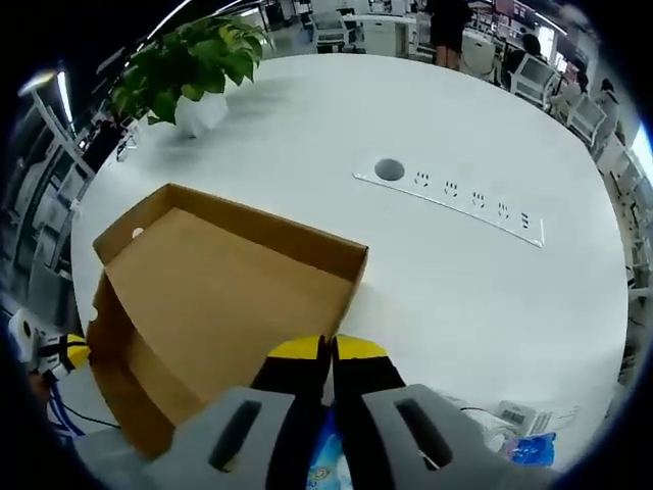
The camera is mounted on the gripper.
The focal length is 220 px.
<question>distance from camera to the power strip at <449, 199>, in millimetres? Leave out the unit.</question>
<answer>237</answer>
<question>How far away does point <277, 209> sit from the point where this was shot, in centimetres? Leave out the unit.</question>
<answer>26.8</answer>
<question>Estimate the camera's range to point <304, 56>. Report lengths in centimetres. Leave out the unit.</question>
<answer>60.9</answer>
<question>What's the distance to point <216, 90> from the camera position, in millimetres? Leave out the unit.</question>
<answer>324</answer>
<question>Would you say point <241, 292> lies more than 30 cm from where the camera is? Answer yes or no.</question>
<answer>No</answer>
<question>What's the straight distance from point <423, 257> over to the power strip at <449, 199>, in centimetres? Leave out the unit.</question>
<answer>9.1</answer>
